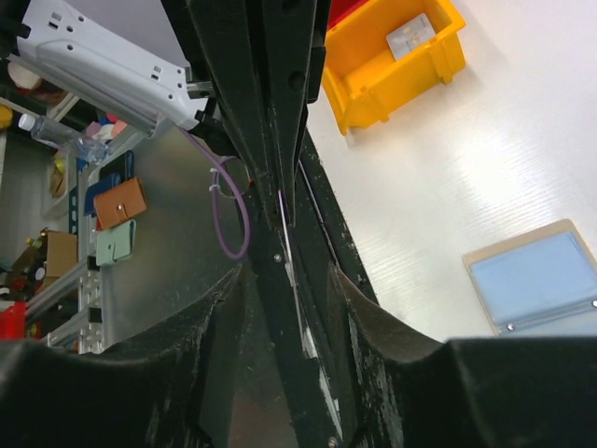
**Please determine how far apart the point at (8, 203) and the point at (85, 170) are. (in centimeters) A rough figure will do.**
Around 183 cm, point to point.

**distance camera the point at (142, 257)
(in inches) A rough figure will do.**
Close to 28 in.

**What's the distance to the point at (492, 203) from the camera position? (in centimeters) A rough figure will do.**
Estimated at 39 cm.

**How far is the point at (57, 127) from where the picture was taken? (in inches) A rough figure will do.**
32 in.

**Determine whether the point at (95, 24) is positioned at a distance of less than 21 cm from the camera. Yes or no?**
no

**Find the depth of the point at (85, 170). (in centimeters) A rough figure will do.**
Approximately 95 cm.

